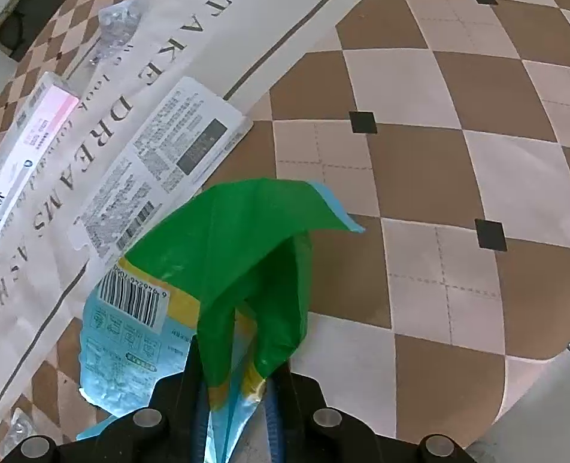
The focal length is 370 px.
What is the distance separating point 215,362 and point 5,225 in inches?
13.26

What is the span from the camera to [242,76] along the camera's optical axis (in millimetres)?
209

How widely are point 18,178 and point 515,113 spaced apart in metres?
0.409

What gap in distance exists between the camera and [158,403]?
76 millimetres

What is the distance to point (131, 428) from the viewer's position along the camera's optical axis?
0.208 ft

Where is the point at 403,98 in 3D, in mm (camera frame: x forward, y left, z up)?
(165, -59, 64)

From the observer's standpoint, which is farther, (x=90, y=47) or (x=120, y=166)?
(x=90, y=47)

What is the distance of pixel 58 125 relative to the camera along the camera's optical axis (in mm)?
291

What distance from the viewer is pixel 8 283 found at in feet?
0.890

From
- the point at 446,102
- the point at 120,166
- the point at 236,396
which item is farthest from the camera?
the point at 120,166

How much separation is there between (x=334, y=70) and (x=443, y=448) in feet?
0.584

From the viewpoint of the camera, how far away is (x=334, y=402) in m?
0.143

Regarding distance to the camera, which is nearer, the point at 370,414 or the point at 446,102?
the point at 370,414

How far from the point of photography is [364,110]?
0.562 ft

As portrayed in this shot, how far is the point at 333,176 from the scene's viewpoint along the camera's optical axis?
6.68 inches

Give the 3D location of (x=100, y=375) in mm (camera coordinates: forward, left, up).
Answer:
(118, 68, -54)

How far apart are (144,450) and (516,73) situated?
205mm

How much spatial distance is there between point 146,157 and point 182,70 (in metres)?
0.068

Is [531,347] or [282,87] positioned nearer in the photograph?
[531,347]

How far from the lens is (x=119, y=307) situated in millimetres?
115

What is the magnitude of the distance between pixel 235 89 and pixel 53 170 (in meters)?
0.187

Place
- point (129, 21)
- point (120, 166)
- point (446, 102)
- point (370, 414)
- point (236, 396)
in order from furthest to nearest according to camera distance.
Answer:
point (129, 21) > point (120, 166) > point (446, 102) > point (370, 414) > point (236, 396)

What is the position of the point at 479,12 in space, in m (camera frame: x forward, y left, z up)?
(0.157, -0.111, 0.121)
